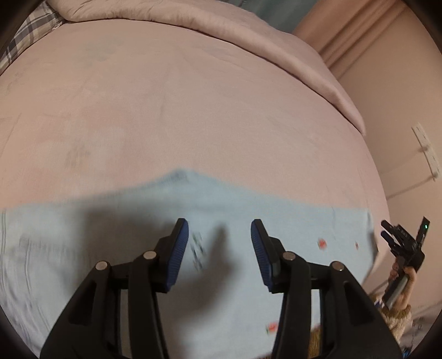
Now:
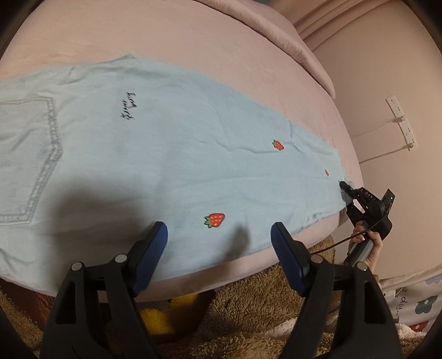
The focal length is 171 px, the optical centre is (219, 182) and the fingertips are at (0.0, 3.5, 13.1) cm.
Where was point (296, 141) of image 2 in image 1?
[336, 229]
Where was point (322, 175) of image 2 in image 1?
[355, 251]
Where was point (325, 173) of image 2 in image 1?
[356, 248]
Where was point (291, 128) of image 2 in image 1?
[334, 217]
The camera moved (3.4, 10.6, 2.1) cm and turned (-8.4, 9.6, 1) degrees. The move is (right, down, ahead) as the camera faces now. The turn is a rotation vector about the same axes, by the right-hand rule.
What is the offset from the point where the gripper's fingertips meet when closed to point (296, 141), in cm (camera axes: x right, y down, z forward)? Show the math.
Match in image 1: (336, 229)
Lens distortion: too large to triangulate
Estimated depth: about 25.1 cm
Right of the camera: about 12.4 cm
Down from the camera: about -6.7 cm
From the fingertips = (right, down, depth) - fingertips = (12.4, -6.7, 25.1) - (0.0, 3.5, 13.1) = (12.4, -10.2, 12.0) cm
Is that point where the fingertips would close? no
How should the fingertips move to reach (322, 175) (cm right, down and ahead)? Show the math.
Match in image 1: (355, 251)
Lens distortion: too large to triangulate
Estimated depth: about 27.5 cm
Right of the camera: about 19.1 cm
Down from the camera: about -1.4 cm
From the fingertips = (right, down, depth) - fingertips = (19.1, -1.4, 27.5) - (0.0, 3.5, 13.1) = (19.1, -4.9, 14.4) cm
Is that point where the fingertips would close? no
